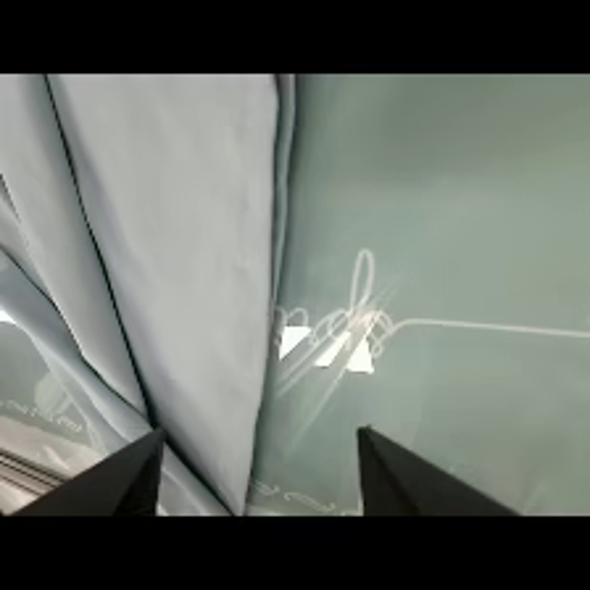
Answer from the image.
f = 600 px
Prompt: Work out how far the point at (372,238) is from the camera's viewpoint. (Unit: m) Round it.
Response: Roughly 0.21m.

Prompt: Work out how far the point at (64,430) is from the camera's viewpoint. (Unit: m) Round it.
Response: Roughly 0.47m.

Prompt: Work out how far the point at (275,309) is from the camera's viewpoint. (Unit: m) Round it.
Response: Roughly 0.26m.

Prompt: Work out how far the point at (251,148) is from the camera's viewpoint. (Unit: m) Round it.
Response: Roughly 0.22m.

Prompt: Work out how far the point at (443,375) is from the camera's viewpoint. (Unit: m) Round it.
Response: Roughly 0.22m.

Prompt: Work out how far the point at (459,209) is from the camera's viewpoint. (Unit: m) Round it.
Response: Roughly 0.18m.

